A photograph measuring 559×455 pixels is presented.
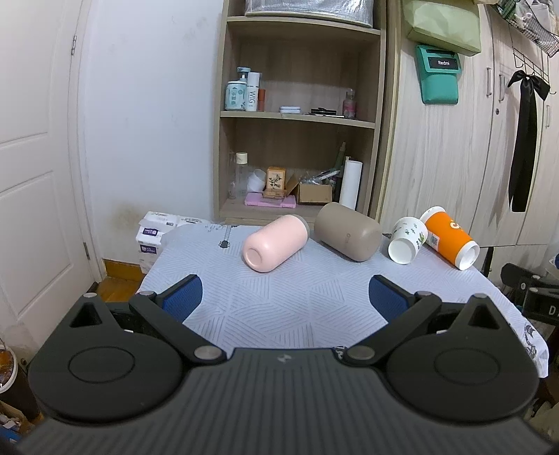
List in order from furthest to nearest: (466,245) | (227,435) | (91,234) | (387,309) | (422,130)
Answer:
(91,234)
(422,130)
(466,245)
(387,309)
(227,435)

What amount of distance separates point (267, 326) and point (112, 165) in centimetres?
122.8

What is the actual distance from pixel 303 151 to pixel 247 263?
710mm

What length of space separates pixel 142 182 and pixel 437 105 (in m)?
1.257

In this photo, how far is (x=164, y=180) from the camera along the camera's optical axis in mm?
1134

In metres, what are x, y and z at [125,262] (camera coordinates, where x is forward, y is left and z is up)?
(1.306, 0.916, -0.276)

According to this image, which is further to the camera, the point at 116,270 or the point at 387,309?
the point at 116,270

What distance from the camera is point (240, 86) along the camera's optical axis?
693 millimetres

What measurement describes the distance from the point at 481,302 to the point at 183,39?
1.263 meters

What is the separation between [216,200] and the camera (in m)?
0.815

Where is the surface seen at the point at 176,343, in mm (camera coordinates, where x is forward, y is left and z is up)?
(61, 29, -35)

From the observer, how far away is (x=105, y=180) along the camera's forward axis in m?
1.118

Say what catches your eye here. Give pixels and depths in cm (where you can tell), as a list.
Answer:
- taupe cup (347, 235): 40.9 cm
- pink cup (274, 242): 37.3 cm
- orange paper cup (449, 238): 43.0 cm
- white leaf-print paper cup (407, 239): 41.0 cm
- pale blue-grey patterned cloth (297, 301): 32.6 cm
- door (35, 175)

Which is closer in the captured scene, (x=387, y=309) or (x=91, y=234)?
(x=387, y=309)

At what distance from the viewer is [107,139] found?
1044mm

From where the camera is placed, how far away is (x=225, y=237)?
47.1cm

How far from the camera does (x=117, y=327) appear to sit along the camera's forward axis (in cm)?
6.3

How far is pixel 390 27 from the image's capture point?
579mm
